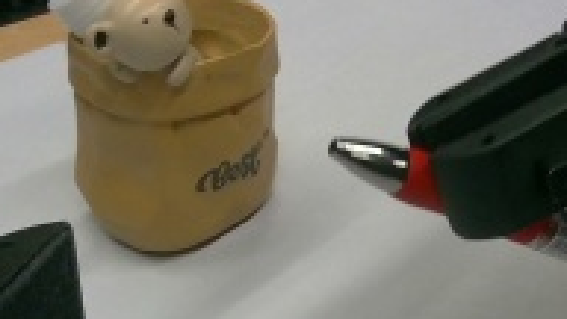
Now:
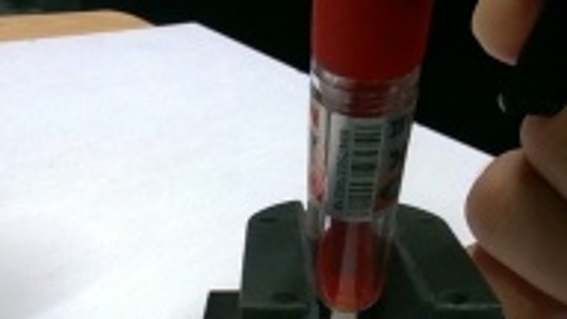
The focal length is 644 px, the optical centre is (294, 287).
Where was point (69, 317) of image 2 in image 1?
[375, 224]
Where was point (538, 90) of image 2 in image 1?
moved
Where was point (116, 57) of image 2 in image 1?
out of view
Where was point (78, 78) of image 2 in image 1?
[335, 2]
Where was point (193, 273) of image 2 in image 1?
hidden
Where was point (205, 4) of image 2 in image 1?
out of view
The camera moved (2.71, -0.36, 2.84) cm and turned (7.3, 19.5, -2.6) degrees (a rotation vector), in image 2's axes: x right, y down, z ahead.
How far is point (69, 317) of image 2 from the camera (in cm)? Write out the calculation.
Same point in image 1: (375, 224)
Lens distortion: small
Corrected for the turn = (375, 224) rotated by (-7.3, -19.5, 2.6) degrees = (154, 305)
Parallax in x = 154 − 69 = 85 px
Pixels from centre = 154 − 294 = -140 px
Depth = (focal length × move right − pixels from centre × move ahead) ÷ parallax = (644 × 2.71 − (-140) × 2.84) ÷ 85 = (1745.24 − (-397.6)) ÷ 85 = 2142.84 ÷ 85 = 25.2 cm
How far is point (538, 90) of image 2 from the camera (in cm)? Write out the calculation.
Same point in image 1: it moved, so can't triangulate
Depth ≈ 11.2 cm
